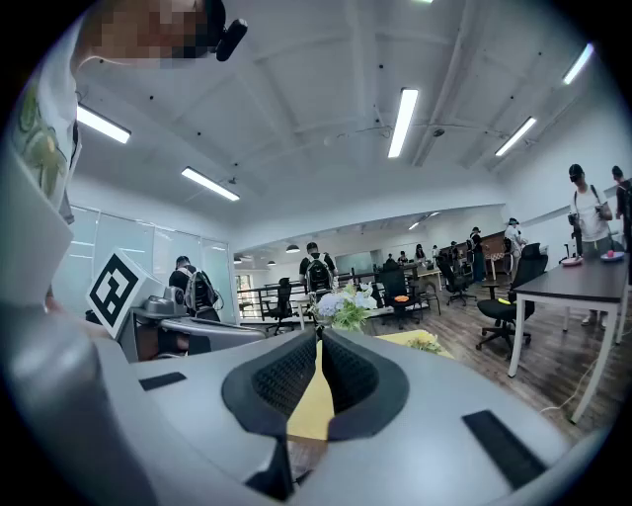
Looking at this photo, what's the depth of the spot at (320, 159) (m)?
3.5 meters
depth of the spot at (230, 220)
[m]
4.3 meters
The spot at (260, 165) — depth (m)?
3.2 meters
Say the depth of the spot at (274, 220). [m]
4.1 meters
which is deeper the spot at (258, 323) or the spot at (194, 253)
the spot at (258, 323)
